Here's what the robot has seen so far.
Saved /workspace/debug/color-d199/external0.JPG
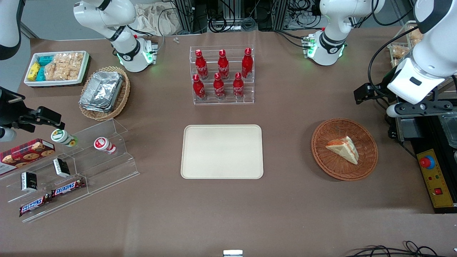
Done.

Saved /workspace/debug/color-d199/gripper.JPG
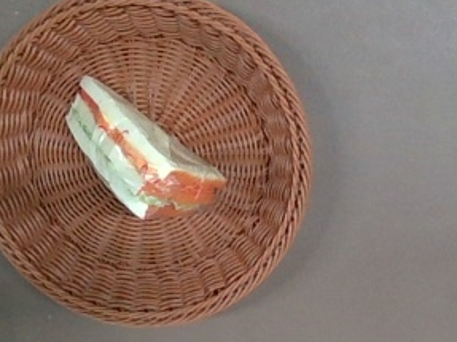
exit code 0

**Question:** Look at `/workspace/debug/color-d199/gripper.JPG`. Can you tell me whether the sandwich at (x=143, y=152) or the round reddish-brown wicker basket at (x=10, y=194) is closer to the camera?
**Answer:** sandwich

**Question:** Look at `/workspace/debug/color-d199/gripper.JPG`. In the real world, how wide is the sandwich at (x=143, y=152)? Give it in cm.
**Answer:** 6.3

